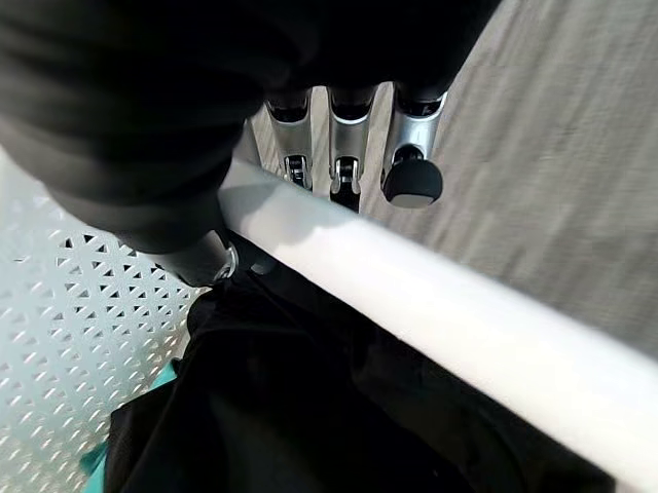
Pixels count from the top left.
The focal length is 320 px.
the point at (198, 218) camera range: 7.3 centimeters
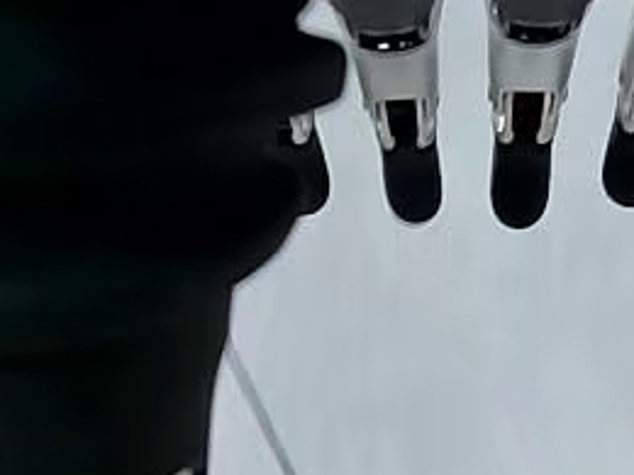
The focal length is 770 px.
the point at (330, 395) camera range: 60.2 centimeters
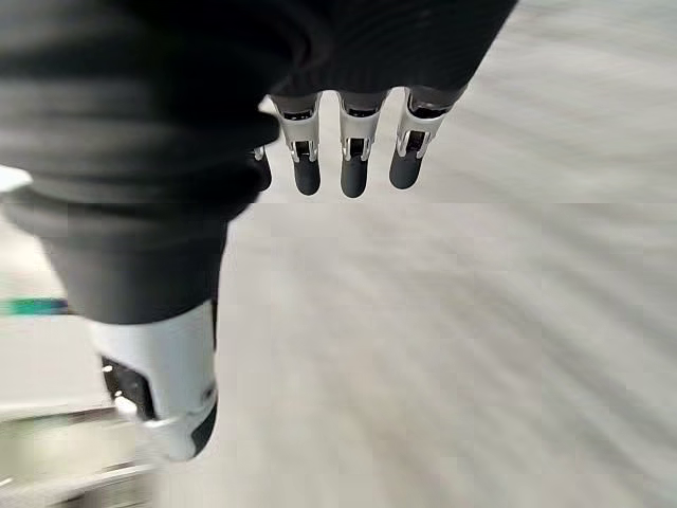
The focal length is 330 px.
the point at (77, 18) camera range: 3.8 centimeters
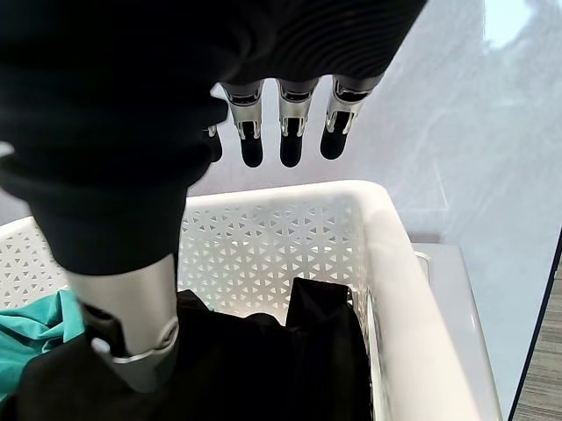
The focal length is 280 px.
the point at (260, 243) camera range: 23.6 centimeters
